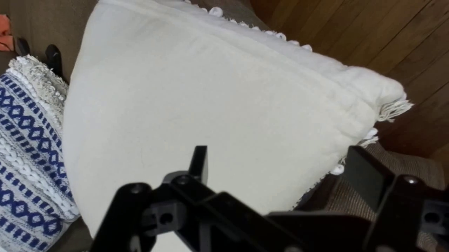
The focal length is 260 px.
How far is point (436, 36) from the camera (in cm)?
61.9
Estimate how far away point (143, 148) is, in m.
0.31
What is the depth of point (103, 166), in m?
0.34
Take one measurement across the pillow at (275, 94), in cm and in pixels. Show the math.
Actual size ≈ 46.4 cm
Endpoints: (64, 121), (395, 80)
Size in pixels = √((395 − 64)² + (121 − 80)²) = 334 px
